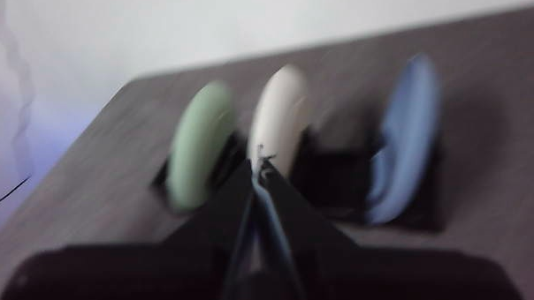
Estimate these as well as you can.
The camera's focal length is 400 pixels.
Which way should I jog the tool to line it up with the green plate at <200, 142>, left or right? Left.
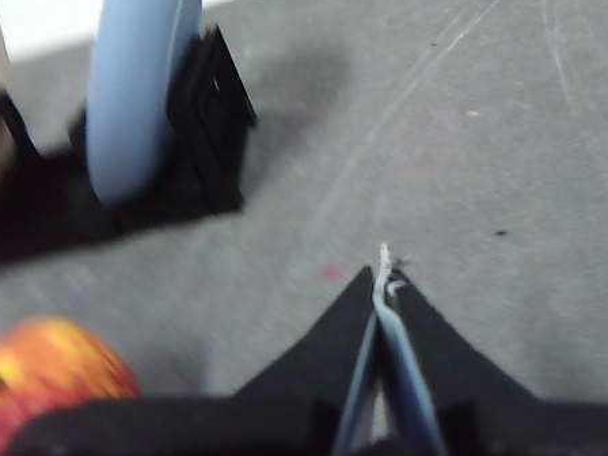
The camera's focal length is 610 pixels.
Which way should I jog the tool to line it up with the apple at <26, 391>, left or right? Left.
